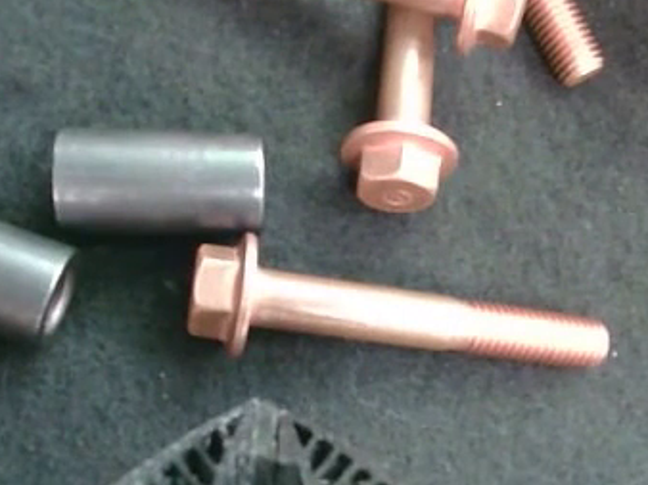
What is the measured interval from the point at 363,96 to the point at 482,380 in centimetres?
6.0

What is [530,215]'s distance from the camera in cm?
17.4

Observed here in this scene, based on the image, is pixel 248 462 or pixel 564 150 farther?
pixel 564 150

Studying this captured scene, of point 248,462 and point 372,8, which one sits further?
point 372,8

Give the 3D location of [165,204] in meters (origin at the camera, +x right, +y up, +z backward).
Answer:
(-0.027, 0.007, -0.149)

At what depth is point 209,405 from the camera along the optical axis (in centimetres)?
15.2

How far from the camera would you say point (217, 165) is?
0.149 metres

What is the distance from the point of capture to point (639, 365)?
0.168m

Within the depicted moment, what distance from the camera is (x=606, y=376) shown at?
166 millimetres

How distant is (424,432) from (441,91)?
69 millimetres

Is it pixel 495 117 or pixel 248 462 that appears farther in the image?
pixel 495 117

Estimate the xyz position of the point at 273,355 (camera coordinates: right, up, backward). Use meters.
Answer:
(-0.009, -0.021, -0.157)

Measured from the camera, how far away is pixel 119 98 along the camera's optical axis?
166 millimetres

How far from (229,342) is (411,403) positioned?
36 millimetres

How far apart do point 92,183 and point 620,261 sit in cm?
10.2

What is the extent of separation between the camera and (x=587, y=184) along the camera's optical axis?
17.8cm

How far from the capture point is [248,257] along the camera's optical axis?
145mm

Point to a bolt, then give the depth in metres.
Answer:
(397, 315), 0.154 metres
